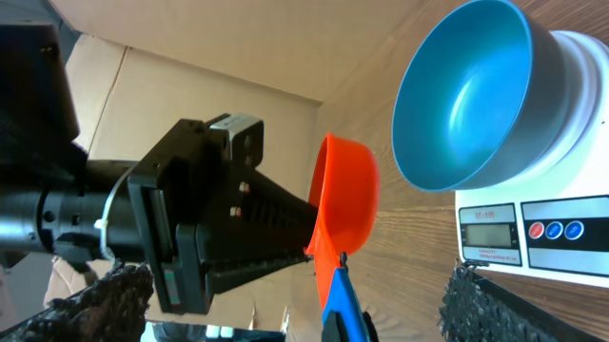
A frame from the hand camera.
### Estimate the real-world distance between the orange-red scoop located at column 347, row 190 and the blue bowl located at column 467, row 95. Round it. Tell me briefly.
roughly 10 in

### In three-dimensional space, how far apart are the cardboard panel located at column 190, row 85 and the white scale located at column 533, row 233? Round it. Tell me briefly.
~34 in

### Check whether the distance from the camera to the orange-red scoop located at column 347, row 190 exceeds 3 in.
yes

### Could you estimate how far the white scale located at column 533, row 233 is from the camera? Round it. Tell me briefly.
Approximately 10 in.

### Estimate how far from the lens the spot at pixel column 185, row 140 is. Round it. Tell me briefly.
That's 6 in.

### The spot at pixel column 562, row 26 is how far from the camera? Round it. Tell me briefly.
It's 11 in away.

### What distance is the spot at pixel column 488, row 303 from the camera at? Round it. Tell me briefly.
I'd estimate 3 in.

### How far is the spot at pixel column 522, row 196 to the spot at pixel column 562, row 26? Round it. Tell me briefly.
Somewhere around 7 in.

